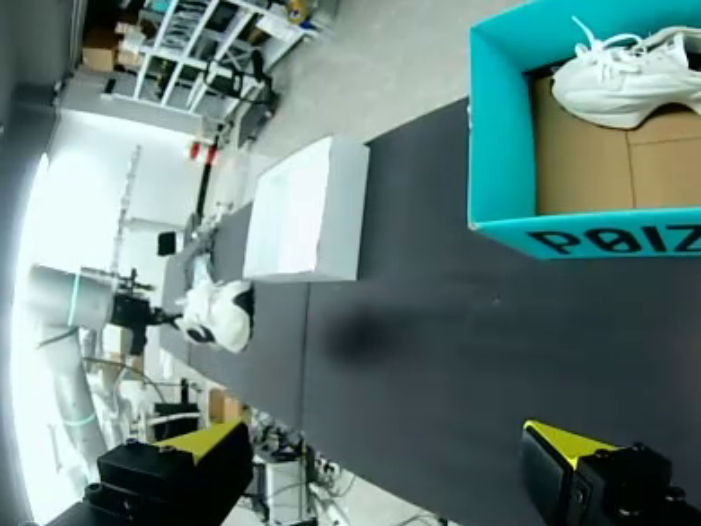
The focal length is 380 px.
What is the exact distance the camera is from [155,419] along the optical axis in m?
3.81

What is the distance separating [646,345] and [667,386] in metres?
0.06

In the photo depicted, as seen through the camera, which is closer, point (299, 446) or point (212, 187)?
point (299, 446)

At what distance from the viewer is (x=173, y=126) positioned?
4.57 m

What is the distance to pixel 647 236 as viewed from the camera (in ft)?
0.89

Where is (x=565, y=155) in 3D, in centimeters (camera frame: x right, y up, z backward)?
(28.0, 15.0, -43.5)

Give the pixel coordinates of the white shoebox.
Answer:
(315, 210)

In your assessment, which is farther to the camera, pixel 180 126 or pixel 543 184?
pixel 180 126

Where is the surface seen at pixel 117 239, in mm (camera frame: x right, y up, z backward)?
(-2550, 302, -3605)

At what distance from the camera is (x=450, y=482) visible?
50.0 cm

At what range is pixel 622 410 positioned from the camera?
0.33 meters

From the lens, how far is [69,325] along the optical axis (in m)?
0.56

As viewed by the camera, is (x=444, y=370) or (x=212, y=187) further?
(x=212, y=187)

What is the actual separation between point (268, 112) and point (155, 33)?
1.76 metres

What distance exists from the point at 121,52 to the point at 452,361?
5.03 m

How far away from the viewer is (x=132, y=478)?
0.224 ft

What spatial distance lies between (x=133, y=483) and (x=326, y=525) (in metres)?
2.41

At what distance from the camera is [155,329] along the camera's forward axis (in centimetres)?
394.5
